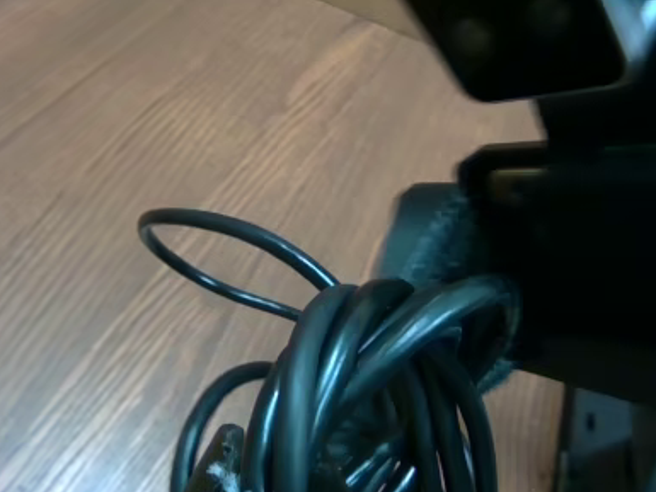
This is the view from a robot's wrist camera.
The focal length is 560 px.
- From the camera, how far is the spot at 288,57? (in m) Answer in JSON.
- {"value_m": 0.714}
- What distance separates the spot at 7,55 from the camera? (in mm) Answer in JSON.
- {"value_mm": 592}
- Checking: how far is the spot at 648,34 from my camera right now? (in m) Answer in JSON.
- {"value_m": 0.113}
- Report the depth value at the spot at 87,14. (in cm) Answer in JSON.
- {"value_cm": 67.0}
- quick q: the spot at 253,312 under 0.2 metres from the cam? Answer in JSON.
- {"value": false}
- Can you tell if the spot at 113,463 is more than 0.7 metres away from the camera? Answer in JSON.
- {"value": false}
